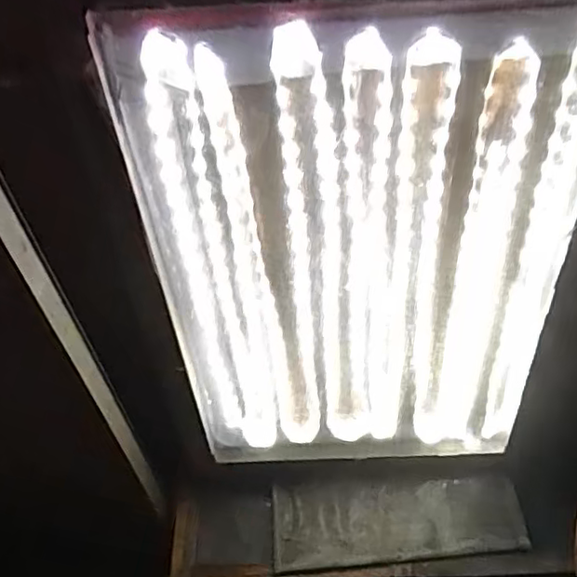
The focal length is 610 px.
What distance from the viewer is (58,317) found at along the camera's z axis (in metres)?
0.610

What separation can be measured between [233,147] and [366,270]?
19.9 cm

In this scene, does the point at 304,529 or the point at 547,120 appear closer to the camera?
the point at 547,120

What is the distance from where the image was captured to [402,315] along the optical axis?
0.731 meters

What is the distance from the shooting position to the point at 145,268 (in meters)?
0.667

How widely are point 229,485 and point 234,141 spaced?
0.557 m

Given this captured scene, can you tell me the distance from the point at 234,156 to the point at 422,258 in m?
0.228

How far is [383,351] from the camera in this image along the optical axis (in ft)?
2.536

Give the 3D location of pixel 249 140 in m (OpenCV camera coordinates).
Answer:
(-0.034, -0.135, 0.599)

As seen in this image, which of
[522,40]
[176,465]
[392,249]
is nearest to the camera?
[522,40]

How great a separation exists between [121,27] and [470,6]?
0.930 feet

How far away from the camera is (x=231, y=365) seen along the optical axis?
82.0 cm

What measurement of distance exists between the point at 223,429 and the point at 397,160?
489 mm

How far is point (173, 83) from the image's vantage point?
57.3 cm

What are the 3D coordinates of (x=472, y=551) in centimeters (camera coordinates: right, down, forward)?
(27.2, 38.7, 85.1)

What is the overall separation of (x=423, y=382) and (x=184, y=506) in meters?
0.381

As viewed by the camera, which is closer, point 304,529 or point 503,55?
point 503,55

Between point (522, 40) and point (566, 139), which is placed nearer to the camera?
point (522, 40)

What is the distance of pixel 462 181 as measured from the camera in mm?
621

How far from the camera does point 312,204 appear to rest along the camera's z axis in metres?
0.639

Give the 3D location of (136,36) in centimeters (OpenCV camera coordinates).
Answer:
(-12.3, -20.4, 54.1)

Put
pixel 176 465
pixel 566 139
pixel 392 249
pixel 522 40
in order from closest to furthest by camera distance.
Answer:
1. pixel 522 40
2. pixel 566 139
3. pixel 392 249
4. pixel 176 465

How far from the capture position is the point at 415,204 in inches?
25.03
